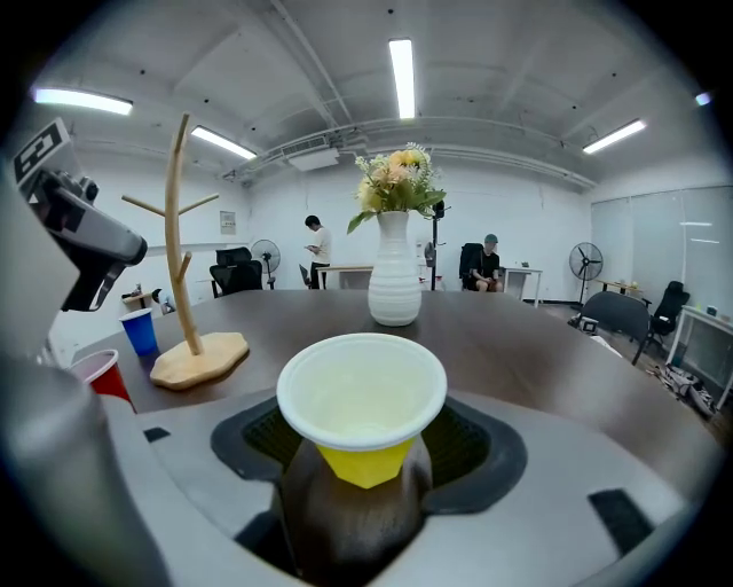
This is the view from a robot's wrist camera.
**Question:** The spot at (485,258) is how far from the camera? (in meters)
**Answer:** 2.211 meters

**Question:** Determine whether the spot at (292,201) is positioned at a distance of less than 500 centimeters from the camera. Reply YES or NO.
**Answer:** YES

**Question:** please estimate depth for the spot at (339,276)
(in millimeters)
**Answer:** 3579 millimeters

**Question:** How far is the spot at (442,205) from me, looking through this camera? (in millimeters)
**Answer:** 1898 millimeters

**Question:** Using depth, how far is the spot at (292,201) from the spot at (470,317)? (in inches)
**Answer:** 165.4 inches

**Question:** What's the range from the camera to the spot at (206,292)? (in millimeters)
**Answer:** 2845 millimeters

